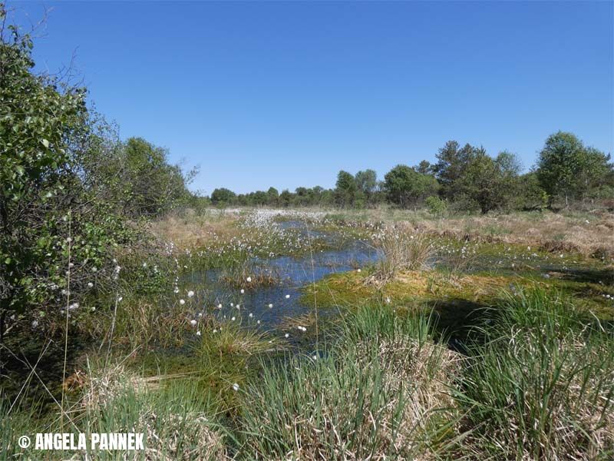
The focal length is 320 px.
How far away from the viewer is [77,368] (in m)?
4.10

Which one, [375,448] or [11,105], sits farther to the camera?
[11,105]

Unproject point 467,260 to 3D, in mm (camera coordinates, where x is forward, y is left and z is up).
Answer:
(8914, -4425, -838)

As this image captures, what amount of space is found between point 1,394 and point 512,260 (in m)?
12.2

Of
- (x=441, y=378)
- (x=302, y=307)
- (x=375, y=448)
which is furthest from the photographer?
(x=302, y=307)

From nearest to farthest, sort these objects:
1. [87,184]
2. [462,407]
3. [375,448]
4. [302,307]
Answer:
[375,448] → [462,407] → [87,184] → [302,307]

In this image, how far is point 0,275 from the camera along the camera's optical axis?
3131mm

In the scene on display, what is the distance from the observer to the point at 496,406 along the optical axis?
2430 millimetres

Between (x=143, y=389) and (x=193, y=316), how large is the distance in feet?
9.33

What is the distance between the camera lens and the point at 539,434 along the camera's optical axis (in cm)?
212

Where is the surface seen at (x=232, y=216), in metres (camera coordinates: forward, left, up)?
(26.97, 6.26, 1.19)

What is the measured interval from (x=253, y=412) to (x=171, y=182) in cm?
1405

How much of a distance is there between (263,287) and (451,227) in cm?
1272

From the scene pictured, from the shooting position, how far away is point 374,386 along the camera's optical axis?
234cm

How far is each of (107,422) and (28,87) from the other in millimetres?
3357

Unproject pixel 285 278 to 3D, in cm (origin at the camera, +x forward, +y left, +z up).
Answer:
(873, 59, -130)

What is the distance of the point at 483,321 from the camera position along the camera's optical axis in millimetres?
5367

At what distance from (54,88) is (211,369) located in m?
3.78

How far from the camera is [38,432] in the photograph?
250 centimetres

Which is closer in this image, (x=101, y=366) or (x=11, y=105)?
(x=11, y=105)

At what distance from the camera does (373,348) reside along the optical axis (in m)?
3.27

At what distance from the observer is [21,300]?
119 inches
